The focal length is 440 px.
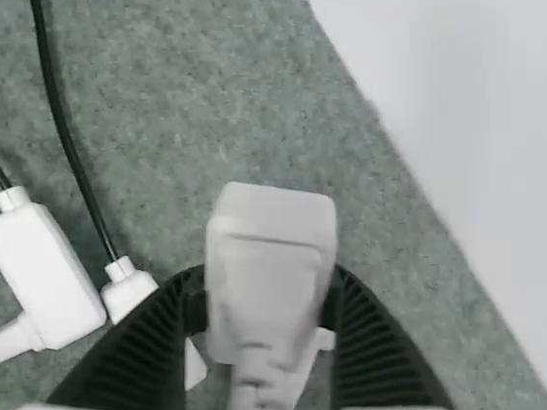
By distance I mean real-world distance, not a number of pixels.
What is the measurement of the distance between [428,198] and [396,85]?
0.085 meters

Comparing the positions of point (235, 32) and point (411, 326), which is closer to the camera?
point (235, 32)

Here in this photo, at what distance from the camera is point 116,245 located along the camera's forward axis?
0.622 ft

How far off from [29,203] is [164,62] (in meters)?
0.094

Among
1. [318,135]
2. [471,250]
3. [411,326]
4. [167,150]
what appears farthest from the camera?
[471,250]

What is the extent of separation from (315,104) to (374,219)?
0.080 metres

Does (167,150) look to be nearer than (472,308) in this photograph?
Yes

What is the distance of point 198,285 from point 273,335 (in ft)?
0.082

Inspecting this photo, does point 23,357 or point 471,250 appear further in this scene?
point 471,250

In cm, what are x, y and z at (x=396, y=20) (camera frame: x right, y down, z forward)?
(6.7, -10.0, 24.1)

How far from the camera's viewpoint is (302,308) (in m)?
0.112

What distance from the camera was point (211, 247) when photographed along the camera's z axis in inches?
4.62

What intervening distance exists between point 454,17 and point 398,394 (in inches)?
7.91

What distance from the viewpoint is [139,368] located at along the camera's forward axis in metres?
0.088

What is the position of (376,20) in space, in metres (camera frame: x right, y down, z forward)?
(0.057, -0.103, 0.247)

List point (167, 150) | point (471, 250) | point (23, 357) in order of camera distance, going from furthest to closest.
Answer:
1. point (471, 250)
2. point (167, 150)
3. point (23, 357)

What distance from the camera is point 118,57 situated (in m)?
0.198

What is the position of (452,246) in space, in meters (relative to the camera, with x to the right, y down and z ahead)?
(0.128, 0.030, 0.315)

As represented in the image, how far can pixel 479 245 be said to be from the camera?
304 millimetres

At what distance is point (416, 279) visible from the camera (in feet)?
0.955

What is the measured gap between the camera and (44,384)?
17.0 centimetres

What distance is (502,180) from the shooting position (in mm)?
262

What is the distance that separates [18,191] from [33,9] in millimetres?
78
